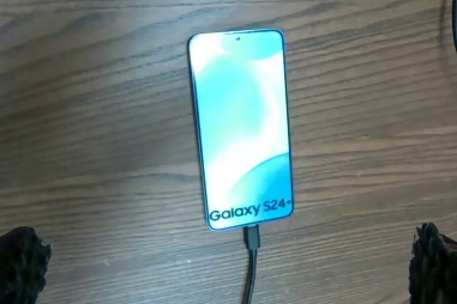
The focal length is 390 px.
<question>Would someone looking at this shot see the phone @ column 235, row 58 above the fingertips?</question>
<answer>Yes.</answer>
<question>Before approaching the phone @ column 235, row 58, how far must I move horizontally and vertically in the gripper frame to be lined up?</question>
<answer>0.1 inches right, 0.9 inches down.</answer>
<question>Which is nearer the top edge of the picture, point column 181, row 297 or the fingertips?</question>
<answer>The fingertips.</answer>
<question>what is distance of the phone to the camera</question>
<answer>Approx. 11.8 inches.</answer>
